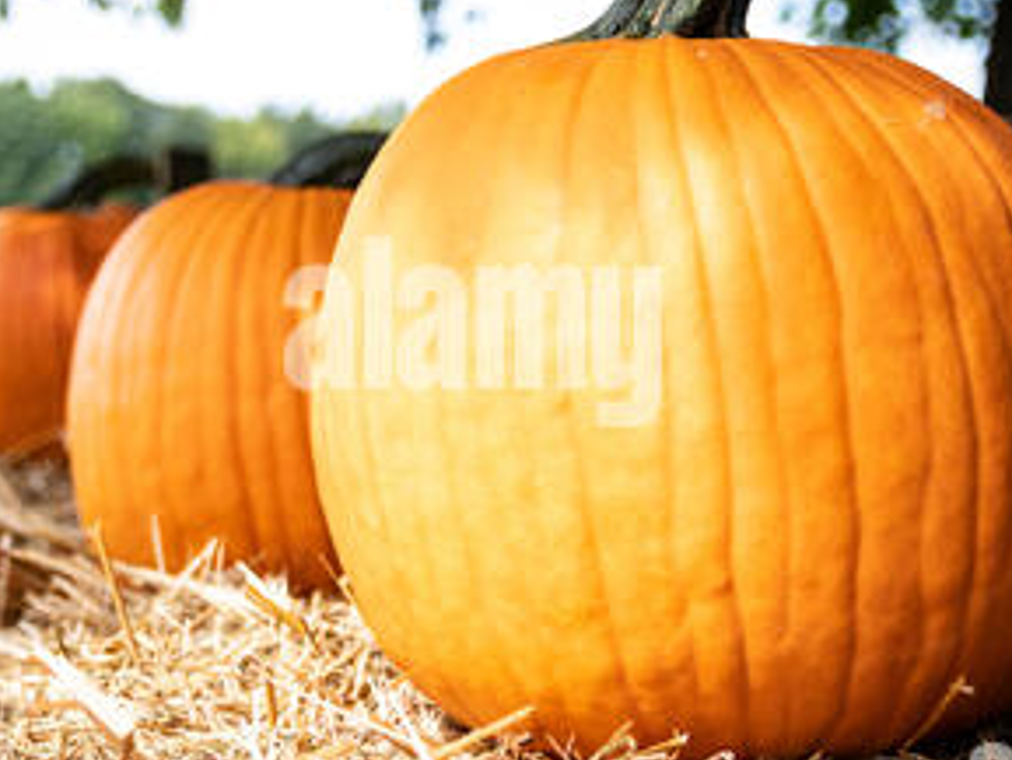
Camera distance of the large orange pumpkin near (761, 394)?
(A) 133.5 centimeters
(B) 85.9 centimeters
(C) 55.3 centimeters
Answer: C
